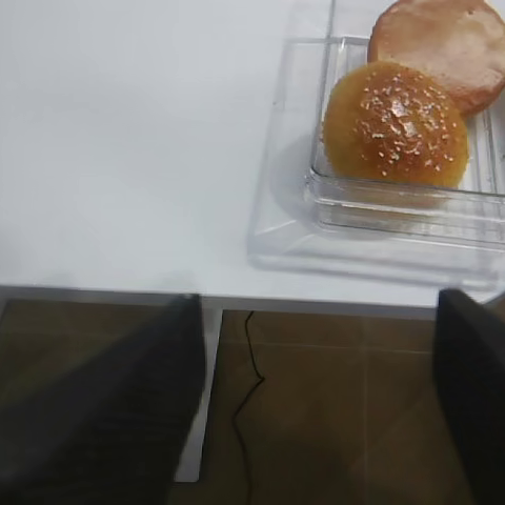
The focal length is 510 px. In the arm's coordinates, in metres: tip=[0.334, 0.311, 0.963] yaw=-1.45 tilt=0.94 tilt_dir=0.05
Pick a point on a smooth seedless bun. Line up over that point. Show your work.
Smooth seedless bun: pixel (446, 48)
Spot straight below the gripper: (287, 451)
Offset right in the picture ≈ 0.099 m
Offset up in the picture ≈ 0.241 m
Picture right, in the arm's axes = (cos(yaw), sin(yaw)) = (cos(-1.45), sin(-1.45)) = (0.121, -0.993)
Picture up, in the arm's axes = (-sin(yaw), cos(yaw)) = (0.993, 0.121)
Move = offset right · picture right + offset up · picture up = 0.099 · (0.121, -0.993) + 0.241 · (0.993, 0.121) = (0.251, -0.069) m
Goal = tip + move = (0.334, 0.311) + (0.251, -0.069) = (0.585, 0.242) m
Distance to move = √(0.251² + (-0.069)²) = 0.260 m
Already lined up (within 0.02 m)? 0.260 ≥ 0.02, so no
